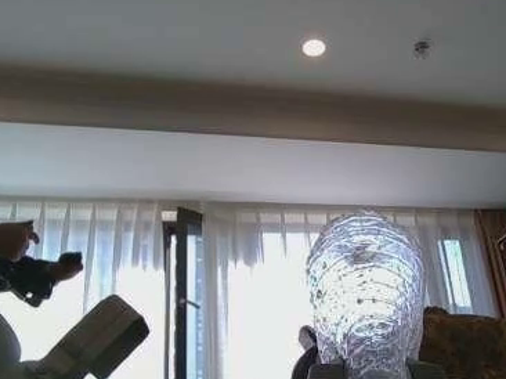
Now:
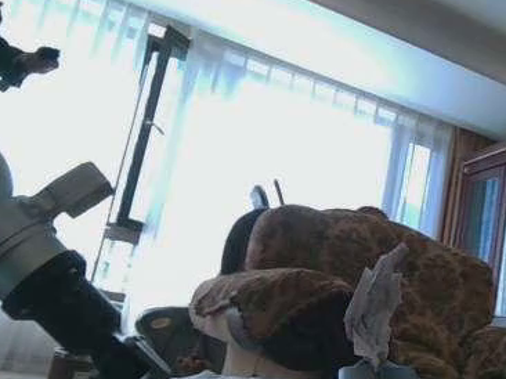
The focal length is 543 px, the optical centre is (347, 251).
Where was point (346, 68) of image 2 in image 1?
[353, 190]
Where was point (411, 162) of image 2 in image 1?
[445, 258]
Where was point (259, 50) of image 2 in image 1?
[266, 201]
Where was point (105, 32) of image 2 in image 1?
[123, 233]
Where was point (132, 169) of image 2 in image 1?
[177, 355]
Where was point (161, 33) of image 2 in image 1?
[173, 217]
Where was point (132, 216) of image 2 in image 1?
out of view
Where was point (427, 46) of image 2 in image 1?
[423, 143]
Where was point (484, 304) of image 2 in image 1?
out of view
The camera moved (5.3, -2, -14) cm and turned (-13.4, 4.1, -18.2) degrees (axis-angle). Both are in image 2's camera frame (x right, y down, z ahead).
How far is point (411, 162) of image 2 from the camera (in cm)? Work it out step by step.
Same point in image 1: (445, 258)
Lens distortion: small
Without the rotation = (445, 258) rotated by (13.4, -4.1, 18.2) degrees = (420, 157)
Parallax in x = 420 - 411 = 9 px, too small to triangulate
Depth ≈ 432.3 cm
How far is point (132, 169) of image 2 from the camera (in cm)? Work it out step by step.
Same point in image 1: (177, 355)
Lens distortion: small
Without the rotation = (177, 355) rotated by (13.4, -4.1, 18.2) degrees = (130, 164)
Parallax in y = 164 - 169 = -5 px, too small to triangulate
Depth ≈ 348.5 cm
